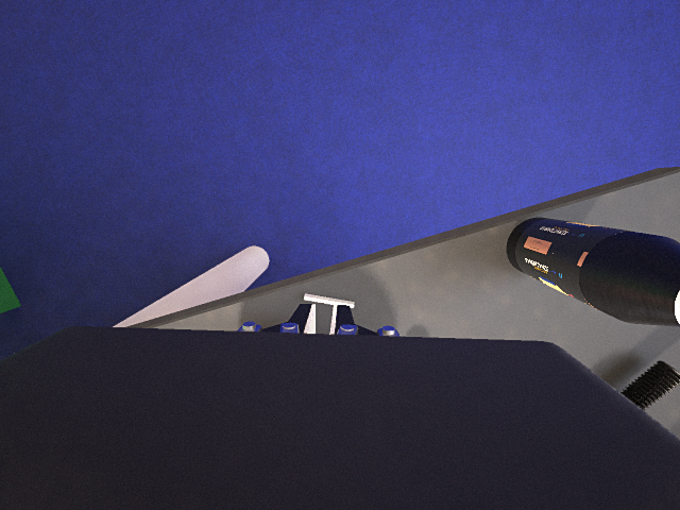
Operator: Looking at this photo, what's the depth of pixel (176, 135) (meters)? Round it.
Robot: Approx. 0.94 m.
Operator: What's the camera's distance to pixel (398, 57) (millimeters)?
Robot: Approx. 878 mm.
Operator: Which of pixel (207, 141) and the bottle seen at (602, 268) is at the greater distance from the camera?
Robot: Pixel (207, 141).
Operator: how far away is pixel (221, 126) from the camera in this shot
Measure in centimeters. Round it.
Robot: Approx. 93 cm.
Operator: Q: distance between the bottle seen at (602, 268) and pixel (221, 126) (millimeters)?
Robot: Approx. 977 mm.
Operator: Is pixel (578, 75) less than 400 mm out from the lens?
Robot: Nope.
